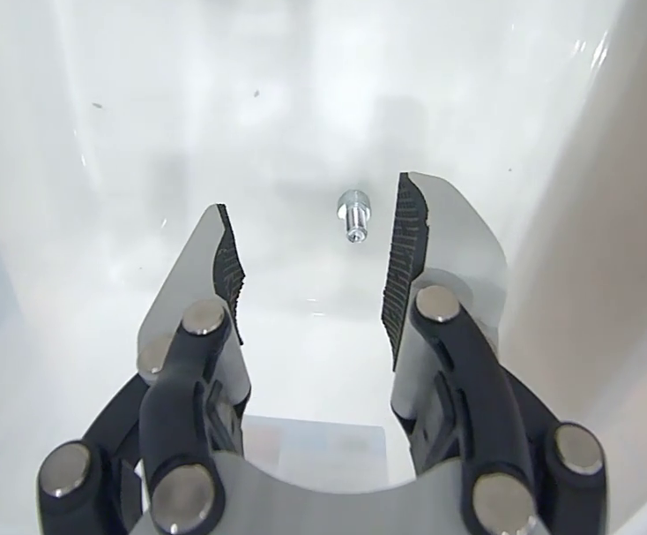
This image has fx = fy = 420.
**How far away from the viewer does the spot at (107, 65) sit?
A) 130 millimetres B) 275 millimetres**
A

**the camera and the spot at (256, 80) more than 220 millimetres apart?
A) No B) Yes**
A

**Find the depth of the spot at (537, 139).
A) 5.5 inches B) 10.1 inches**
A

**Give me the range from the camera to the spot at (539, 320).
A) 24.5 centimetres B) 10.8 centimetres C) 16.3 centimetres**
C

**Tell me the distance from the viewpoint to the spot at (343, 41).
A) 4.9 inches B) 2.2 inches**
A

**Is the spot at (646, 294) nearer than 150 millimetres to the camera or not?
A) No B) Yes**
B

